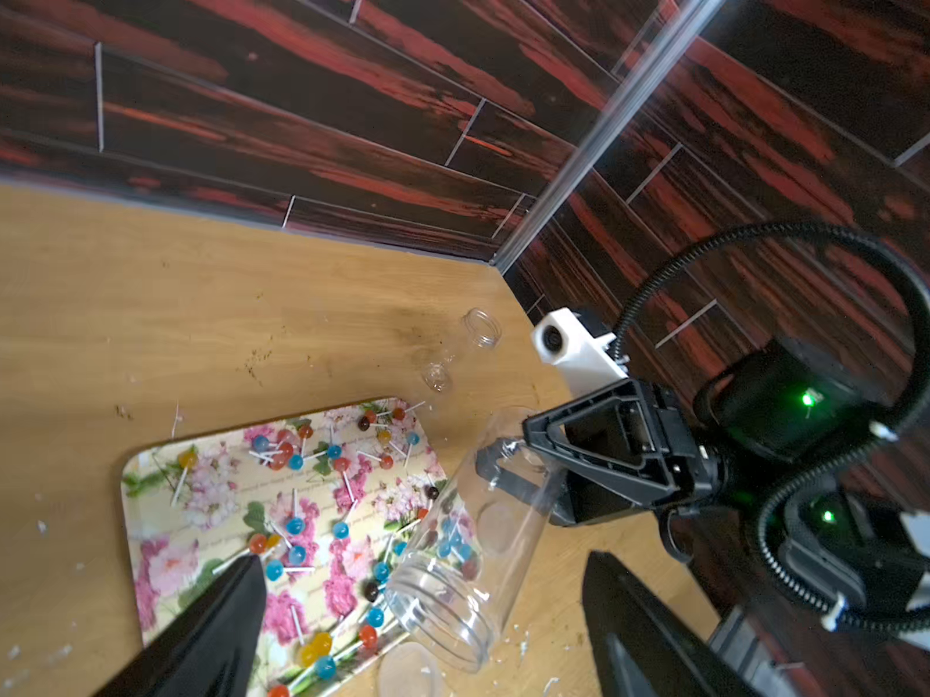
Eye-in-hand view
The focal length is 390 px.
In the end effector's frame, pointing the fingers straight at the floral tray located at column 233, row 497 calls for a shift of 16cm left and 17cm down.
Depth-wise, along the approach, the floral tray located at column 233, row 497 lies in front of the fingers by 19cm.
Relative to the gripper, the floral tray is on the left.
